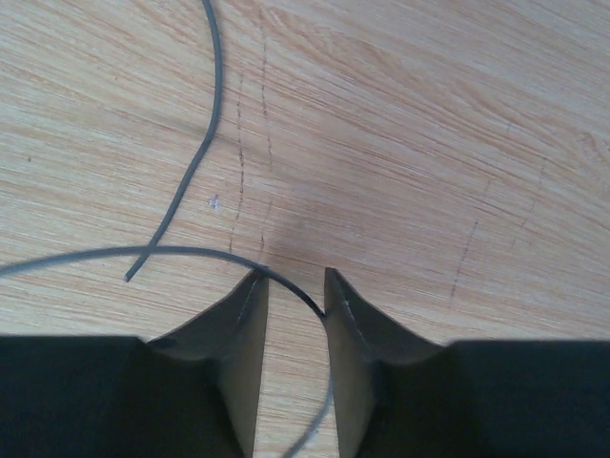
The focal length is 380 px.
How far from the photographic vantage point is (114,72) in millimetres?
137

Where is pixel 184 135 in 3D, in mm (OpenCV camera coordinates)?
(-49, -36, 143)

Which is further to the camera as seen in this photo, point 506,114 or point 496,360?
point 506,114

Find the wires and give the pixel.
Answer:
(172, 252)

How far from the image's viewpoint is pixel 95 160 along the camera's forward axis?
0.139m

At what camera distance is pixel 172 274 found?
0.149 metres

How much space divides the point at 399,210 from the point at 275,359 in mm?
83

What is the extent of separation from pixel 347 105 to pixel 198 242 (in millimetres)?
82

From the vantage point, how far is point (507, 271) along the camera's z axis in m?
0.170

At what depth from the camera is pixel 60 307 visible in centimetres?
14.4

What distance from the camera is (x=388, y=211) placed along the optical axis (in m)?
0.158

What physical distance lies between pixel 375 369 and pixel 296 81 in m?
0.130

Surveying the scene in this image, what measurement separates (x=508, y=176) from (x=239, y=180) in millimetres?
117

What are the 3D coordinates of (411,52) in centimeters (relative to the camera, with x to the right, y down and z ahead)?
(4.1, -7.2, 15.1)

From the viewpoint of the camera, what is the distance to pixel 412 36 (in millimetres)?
150

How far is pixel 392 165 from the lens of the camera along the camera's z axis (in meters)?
0.156

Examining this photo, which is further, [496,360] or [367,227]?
[367,227]

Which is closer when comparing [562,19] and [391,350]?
[391,350]
